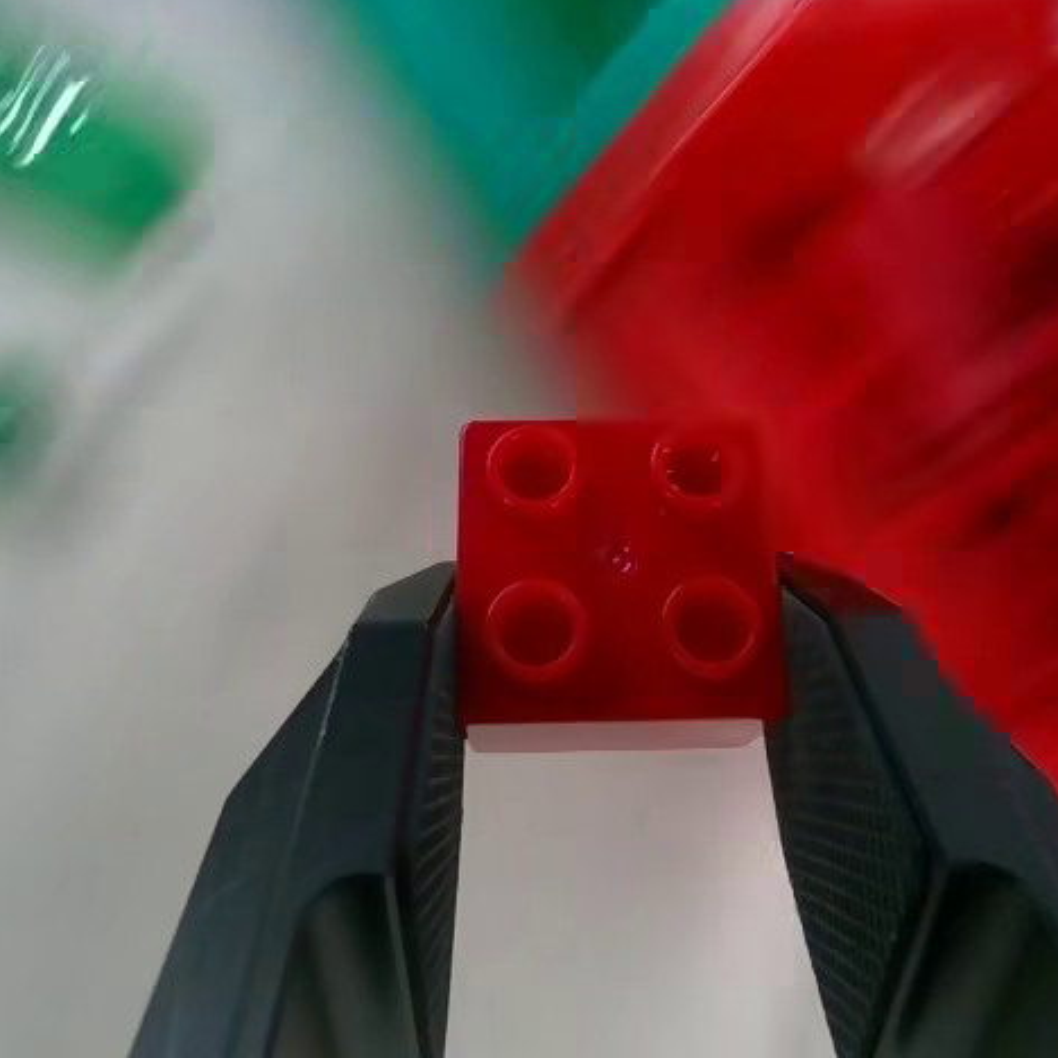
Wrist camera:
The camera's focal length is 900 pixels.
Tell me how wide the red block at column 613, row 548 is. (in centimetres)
Something like 3.1 cm.
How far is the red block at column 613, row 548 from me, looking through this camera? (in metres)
Its depth is about 0.088 m.
